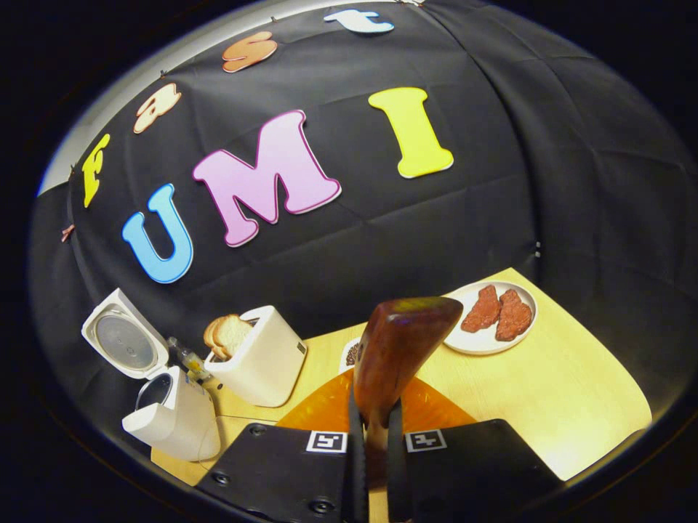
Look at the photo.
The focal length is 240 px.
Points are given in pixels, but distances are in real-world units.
The segment joining point column 319, row 103 and point column 388, row 379 has a length of 67 cm.
Of point column 388, row 379 and point column 319, row 103, nearest the camera position is point column 388, row 379.
The distance between the camera and point column 540, row 187 comes out to 50 cm.
Point column 191, row 361 appears at a camera distance of 53 cm.
Point column 225, row 179 lies at a distance from point column 191, row 361 of about 61 cm.
Point column 254, row 282 and point column 540, row 187 sit about 94 cm from each other.
